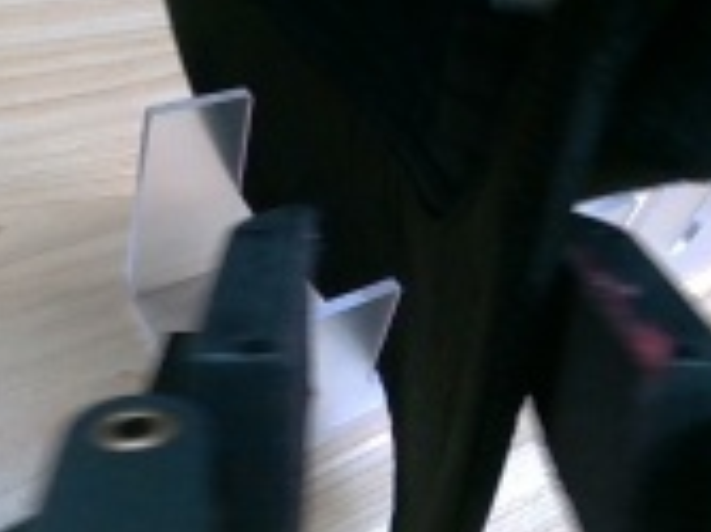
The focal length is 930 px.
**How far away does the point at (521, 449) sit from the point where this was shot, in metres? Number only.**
0.259

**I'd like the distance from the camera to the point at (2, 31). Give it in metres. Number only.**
0.316

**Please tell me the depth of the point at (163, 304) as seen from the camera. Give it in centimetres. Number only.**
25.5

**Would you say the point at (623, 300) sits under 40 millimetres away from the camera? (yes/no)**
No

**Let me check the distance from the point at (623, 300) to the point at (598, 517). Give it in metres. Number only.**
0.020

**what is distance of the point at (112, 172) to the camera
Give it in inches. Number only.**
11.3

